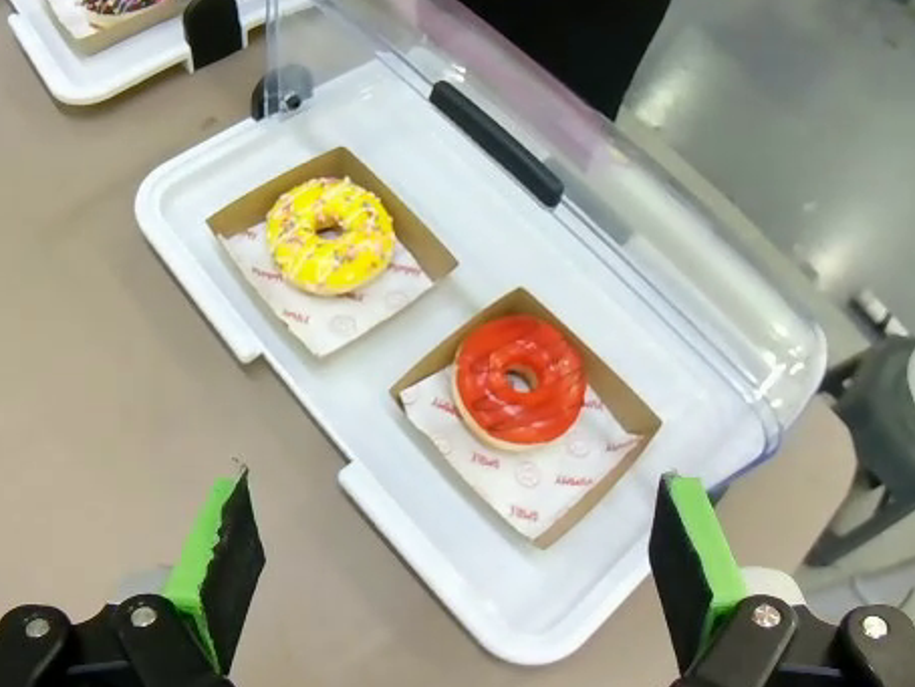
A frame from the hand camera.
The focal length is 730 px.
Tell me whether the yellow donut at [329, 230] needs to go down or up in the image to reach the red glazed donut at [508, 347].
down

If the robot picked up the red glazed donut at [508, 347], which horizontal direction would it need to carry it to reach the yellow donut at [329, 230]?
left

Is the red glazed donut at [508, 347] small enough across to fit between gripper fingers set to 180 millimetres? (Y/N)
Y

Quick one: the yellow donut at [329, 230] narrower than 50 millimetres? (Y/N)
N

